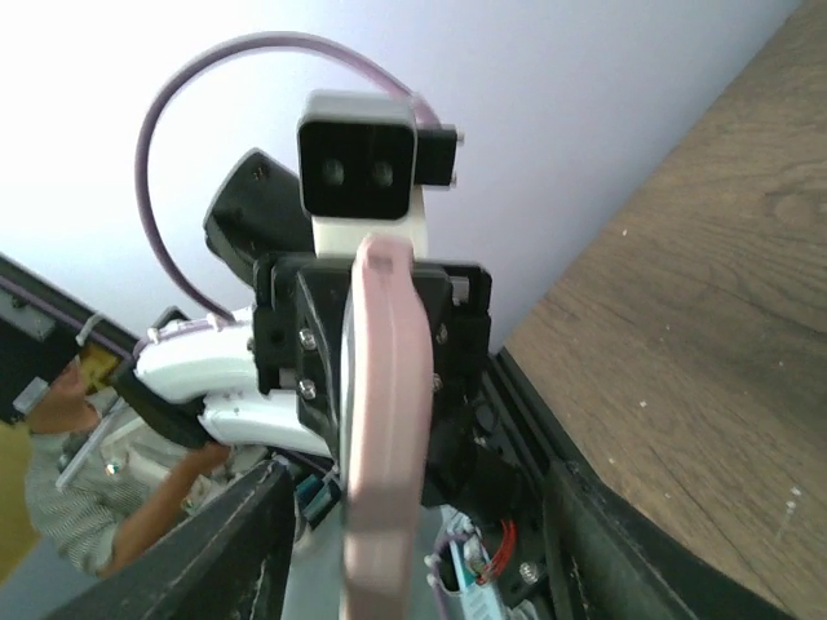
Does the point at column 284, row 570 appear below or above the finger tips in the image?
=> below
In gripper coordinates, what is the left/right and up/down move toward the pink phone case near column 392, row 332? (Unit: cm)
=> left by 0.5 and up by 2.7
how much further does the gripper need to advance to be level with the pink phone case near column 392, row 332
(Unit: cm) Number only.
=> 1.3
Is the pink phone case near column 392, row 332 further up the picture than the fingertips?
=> yes
